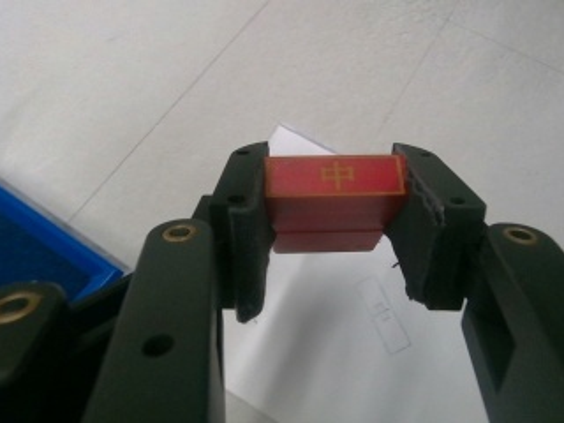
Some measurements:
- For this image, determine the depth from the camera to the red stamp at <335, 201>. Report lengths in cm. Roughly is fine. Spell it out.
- ten centimetres
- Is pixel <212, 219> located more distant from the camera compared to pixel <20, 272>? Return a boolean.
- false
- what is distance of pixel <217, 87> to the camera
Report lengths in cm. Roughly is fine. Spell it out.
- nineteen centimetres
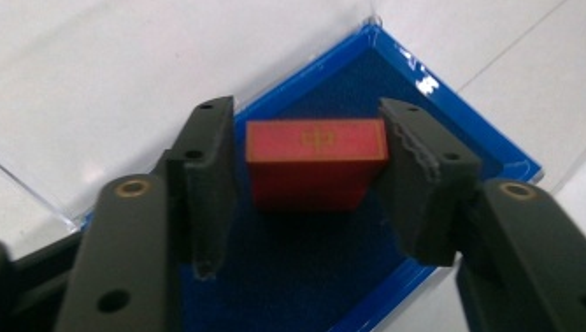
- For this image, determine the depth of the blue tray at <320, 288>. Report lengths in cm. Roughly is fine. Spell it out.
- twelve centimetres
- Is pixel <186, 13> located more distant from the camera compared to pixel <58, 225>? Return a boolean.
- true
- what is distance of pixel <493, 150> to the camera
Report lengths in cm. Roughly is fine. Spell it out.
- thirteen centimetres
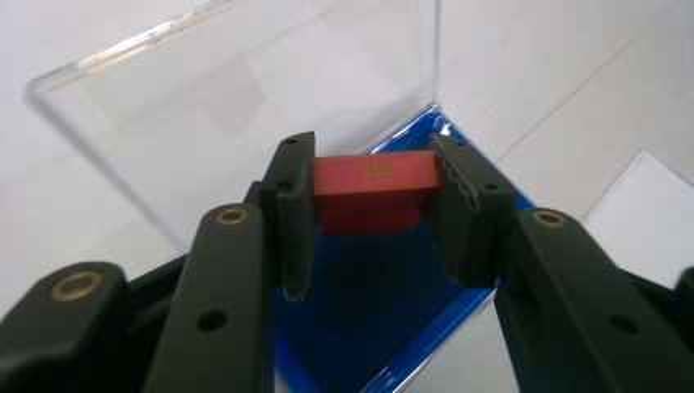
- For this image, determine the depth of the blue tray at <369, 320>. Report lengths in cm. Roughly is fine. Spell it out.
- fourteen centimetres
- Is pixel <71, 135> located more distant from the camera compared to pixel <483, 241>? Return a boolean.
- true
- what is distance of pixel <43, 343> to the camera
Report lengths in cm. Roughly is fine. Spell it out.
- five centimetres
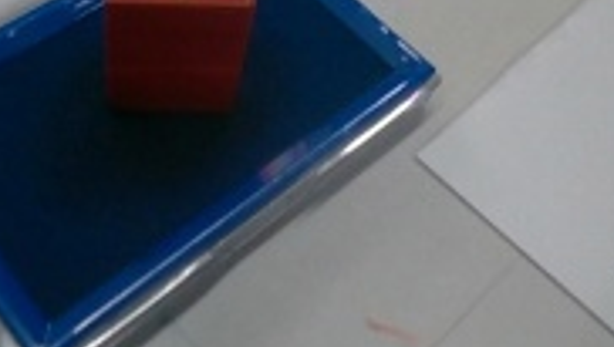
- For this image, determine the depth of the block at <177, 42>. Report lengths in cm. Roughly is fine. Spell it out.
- sixteen centimetres
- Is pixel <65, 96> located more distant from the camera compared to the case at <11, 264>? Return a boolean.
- true
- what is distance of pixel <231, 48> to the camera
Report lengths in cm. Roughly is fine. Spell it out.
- seventeen centimetres
